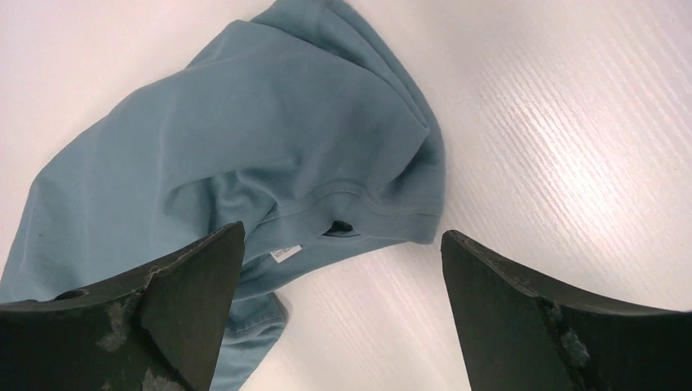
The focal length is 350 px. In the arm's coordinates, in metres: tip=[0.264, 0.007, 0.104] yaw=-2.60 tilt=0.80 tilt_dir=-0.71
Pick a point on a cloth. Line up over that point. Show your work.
Cloth: at (281, 140)
Spot straight below the gripper: (383, 206)
Error right in the image ~ -0.062 m
Error up in the image ~ 0.042 m
Image right, in the arm's axes = (cos(yaw), sin(yaw)) = (cos(-2.60), sin(-2.60)) = (-0.857, -0.516)
Image up, in the arm's axes = (-sin(yaw), cos(yaw)) = (0.516, -0.857)
Move = error right * image right + error up * image up = -0.062 * (-0.857, -0.516) + 0.042 * (0.516, -0.857) = (0.075, -0.004) m
New position = tip + move = (0.264, 0.007) + (0.075, -0.004) = (0.339, 0.003) m
Distance to move = sqrt(0.075**2 + (-0.004)**2) = 0.075 m
Lined up already (within 0.02 m)? 0.075 >= 0.02, so no
